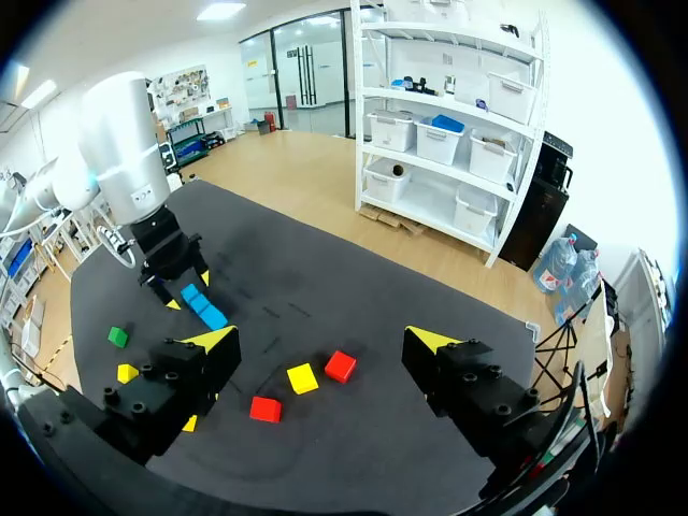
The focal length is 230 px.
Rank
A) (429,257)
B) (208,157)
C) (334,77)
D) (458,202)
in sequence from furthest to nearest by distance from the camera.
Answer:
(208,157) → (334,77) → (429,257) → (458,202)

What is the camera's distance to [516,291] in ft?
3.649

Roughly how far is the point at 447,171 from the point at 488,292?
0.785 meters

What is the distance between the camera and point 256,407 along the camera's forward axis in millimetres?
218

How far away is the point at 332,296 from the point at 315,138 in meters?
3.382

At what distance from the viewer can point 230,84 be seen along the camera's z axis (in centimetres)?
291.5

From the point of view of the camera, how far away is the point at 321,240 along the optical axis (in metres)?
0.480

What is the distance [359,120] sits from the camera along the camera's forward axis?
1304 mm

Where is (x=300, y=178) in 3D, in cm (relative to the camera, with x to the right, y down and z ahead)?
(-29.5, -72.6, 222.2)

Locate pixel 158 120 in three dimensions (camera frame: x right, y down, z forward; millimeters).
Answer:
(-2380, -1806, 2097)

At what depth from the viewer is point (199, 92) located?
99.47 inches

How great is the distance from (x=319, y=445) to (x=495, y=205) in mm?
1532

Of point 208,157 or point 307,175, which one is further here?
point 208,157

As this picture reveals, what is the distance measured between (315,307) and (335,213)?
1.464 metres

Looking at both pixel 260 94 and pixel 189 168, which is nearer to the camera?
pixel 189 168

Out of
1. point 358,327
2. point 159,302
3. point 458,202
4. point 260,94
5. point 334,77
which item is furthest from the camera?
point 260,94

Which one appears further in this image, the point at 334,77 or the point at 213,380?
the point at 334,77

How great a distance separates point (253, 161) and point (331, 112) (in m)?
1.472

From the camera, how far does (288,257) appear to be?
0.448 meters

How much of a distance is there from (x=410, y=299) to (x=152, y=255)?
1.352 ft

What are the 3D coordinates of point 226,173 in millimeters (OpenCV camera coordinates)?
(-1261, -939, 2467)

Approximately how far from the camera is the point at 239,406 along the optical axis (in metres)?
0.241

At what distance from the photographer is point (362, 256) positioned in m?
0.440
